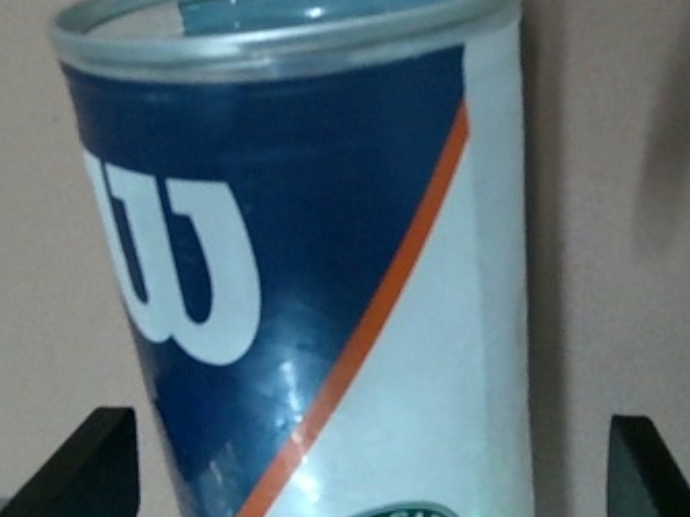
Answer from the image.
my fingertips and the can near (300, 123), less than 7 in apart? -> yes
